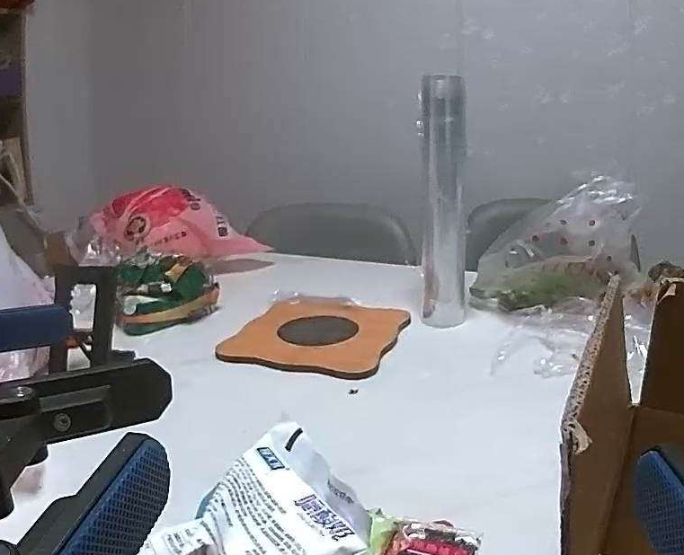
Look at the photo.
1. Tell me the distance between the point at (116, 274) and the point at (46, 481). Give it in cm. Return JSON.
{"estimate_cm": 22}
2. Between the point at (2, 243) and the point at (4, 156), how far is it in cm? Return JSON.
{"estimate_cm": 119}
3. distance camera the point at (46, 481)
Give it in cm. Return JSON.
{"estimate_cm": 37}
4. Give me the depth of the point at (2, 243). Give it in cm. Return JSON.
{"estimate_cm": 49}
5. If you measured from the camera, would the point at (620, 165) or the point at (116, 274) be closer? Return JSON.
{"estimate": "point at (116, 274)"}
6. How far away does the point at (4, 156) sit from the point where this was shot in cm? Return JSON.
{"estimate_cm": 142}
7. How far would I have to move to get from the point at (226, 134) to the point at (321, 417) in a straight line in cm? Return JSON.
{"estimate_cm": 117}
